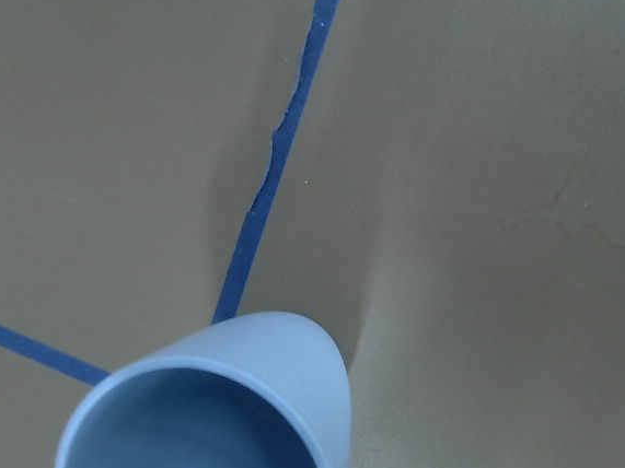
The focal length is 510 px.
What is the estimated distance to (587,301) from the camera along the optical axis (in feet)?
0.693

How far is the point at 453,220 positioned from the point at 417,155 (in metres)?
0.032

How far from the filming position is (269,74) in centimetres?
22.8

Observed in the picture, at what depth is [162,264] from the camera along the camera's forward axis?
0.245m

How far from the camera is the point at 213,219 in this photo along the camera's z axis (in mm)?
238

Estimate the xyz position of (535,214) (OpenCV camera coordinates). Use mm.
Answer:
(95, -8, 212)

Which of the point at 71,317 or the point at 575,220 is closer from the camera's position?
the point at 575,220

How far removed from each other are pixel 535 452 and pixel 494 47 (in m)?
0.176

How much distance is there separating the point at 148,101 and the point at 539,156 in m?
0.178

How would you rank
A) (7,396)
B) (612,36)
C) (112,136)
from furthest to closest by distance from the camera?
1. (7,396)
2. (112,136)
3. (612,36)

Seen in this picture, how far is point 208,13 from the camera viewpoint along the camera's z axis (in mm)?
230

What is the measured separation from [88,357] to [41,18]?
16.8cm

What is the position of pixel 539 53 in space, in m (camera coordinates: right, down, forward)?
(0.094, -0.075, 0.206)

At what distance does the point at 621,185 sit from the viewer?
205mm

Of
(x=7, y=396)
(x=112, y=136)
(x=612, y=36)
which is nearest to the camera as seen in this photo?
(x=612, y=36)

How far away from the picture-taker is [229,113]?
0.763 feet

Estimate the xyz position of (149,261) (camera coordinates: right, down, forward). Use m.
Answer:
(-0.079, 0.013, 0.246)

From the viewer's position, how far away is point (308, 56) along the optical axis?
22.4 cm

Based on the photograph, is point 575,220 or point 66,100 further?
point 66,100

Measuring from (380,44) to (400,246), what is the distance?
0.089 m

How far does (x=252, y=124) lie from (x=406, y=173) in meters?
0.074

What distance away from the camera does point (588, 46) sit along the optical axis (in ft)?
0.665
